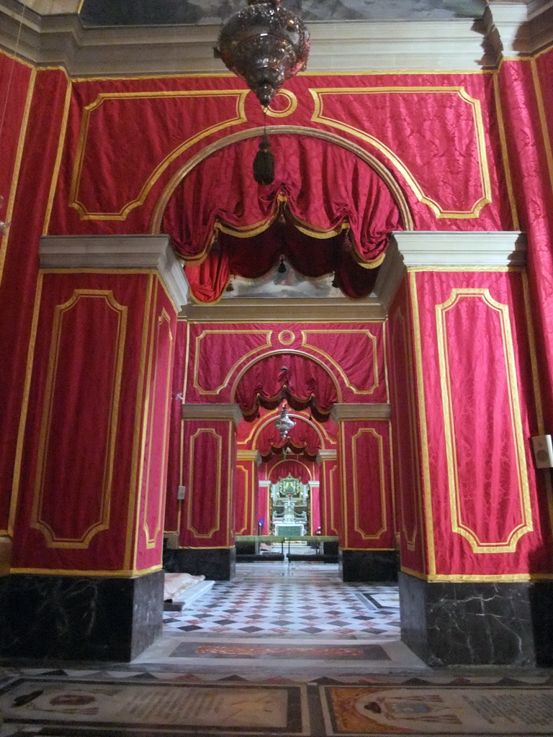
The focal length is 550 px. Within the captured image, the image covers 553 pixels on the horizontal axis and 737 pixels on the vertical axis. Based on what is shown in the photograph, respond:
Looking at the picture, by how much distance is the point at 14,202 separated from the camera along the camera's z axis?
14.3ft

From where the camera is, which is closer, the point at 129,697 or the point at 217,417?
the point at 129,697

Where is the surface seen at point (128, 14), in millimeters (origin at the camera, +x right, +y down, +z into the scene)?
(-1341, -3214, 4961)

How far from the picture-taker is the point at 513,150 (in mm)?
4406

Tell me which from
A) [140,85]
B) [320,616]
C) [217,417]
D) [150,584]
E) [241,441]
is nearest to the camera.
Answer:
[150,584]

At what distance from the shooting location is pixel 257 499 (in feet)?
52.7

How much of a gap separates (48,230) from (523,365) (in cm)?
387

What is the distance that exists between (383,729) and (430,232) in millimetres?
3311

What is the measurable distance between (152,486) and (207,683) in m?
1.58

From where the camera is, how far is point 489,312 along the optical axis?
4176 millimetres

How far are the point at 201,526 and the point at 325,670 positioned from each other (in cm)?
570

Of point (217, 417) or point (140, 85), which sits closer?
point (140, 85)

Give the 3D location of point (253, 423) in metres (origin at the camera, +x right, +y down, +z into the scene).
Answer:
(-0.64, 1.55, 15.42)

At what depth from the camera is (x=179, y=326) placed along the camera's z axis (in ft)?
31.5

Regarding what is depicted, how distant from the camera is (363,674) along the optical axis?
335 centimetres

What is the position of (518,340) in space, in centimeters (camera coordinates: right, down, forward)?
(183, -21, 412)

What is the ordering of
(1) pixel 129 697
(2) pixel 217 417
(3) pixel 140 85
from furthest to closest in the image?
(2) pixel 217 417
(3) pixel 140 85
(1) pixel 129 697

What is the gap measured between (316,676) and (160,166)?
398cm

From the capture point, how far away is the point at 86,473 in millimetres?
3951

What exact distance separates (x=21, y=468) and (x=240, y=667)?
2.06m

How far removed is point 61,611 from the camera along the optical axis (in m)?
3.72

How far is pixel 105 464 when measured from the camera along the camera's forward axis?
3.96 m

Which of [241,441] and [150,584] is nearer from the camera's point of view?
[150,584]
